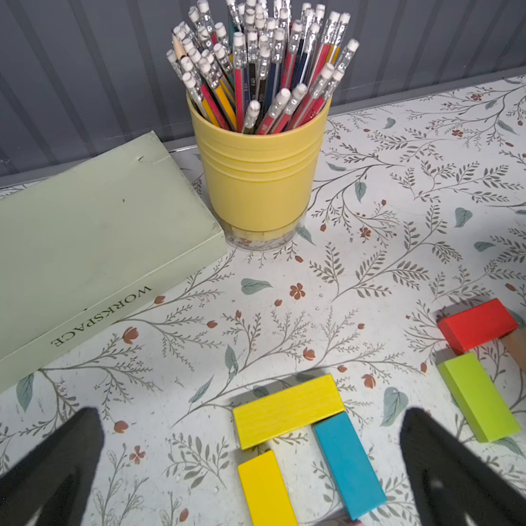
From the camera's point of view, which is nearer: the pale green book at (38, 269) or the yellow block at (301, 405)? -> The yellow block
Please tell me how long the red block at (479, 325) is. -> 2.6 inches
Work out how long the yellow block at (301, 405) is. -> 3.5 inches
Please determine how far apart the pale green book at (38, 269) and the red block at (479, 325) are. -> 16.5 inches
